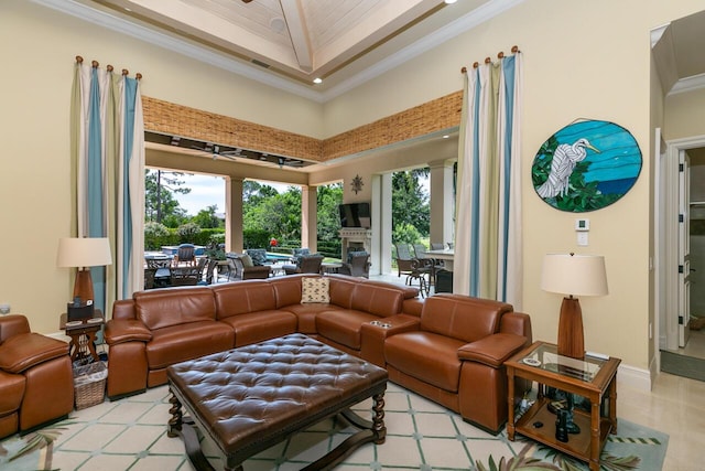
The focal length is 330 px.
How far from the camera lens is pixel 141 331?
9.52 feet

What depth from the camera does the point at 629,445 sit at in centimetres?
222

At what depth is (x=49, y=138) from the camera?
374 cm

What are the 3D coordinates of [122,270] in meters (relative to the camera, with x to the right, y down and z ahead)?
(-2.85, 0.44, 4.06)

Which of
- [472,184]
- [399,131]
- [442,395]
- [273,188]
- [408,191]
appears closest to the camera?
[442,395]

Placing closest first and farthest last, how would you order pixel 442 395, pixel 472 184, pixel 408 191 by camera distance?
1. pixel 442 395
2. pixel 472 184
3. pixel 408 191

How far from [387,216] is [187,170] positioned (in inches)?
230

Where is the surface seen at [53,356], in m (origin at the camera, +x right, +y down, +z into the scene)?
(-2.19, 0.89, 2.40)

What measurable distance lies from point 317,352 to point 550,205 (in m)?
2.82

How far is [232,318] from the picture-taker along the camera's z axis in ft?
12.5

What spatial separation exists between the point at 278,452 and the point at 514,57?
173 inches

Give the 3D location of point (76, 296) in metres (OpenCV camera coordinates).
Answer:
(-2.61, 0.57, 3.10)

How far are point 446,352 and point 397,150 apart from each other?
22.8 ft

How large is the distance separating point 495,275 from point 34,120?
5.50 m

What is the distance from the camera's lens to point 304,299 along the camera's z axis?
452cm

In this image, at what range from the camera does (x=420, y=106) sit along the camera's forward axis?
4734mm

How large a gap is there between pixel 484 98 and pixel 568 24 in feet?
3.28

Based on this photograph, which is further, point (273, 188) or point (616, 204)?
point (273, 188)

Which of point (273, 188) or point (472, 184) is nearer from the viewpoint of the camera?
point (472, 184)

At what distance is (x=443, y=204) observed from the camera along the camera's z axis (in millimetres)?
8180

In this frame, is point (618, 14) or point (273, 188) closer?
point (618, 14)

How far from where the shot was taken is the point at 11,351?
2383 mm

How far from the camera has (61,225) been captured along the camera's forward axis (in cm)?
382
